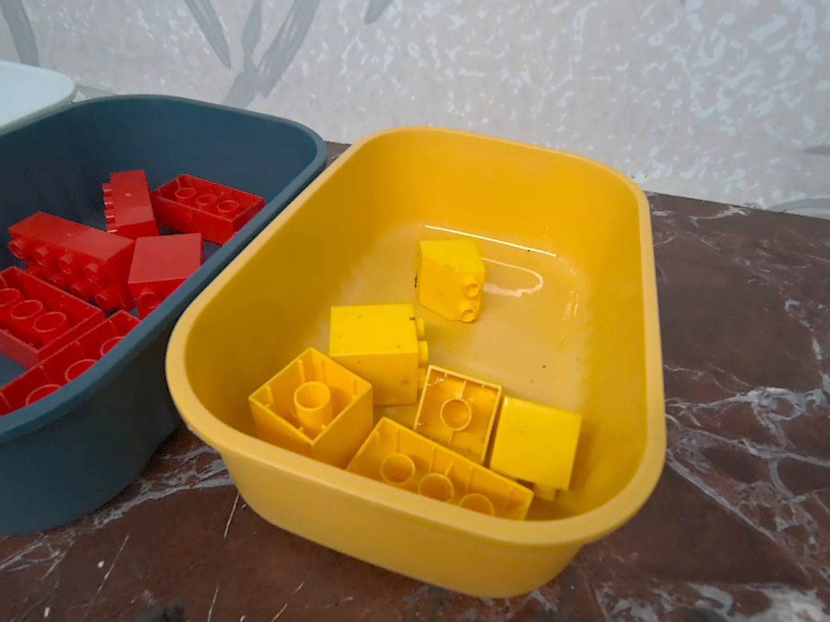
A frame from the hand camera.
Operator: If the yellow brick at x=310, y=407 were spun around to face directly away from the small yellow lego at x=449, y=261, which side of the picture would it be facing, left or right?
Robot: left
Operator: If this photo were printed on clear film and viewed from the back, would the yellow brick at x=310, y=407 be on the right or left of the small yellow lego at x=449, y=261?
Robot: right
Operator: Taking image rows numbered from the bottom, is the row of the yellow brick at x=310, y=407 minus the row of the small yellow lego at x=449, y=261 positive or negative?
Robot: negative
